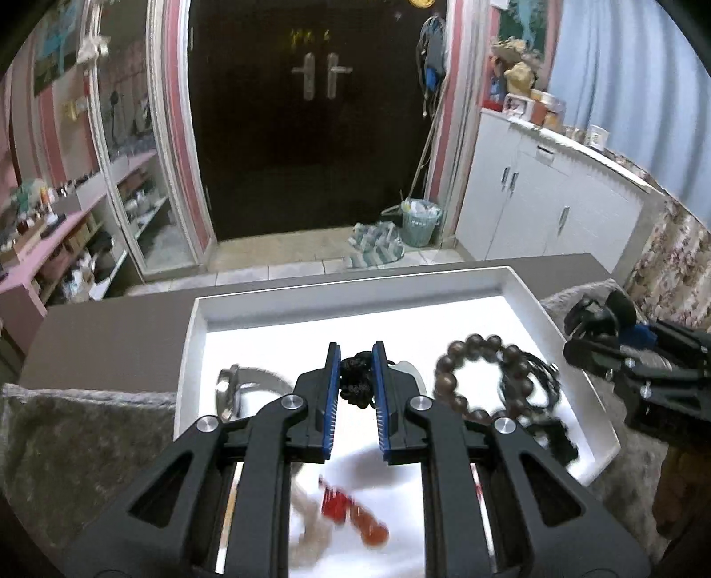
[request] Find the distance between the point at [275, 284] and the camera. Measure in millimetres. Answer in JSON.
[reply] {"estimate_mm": 278}
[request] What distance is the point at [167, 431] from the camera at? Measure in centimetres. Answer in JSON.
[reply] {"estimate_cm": 15.6}
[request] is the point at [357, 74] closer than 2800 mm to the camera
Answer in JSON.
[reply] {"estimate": true}
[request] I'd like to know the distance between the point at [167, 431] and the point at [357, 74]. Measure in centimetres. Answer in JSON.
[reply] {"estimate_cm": 165.0}
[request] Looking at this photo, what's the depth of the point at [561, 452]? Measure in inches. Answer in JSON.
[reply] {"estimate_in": 5.5}
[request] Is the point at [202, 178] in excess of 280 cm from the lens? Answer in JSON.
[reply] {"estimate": false}
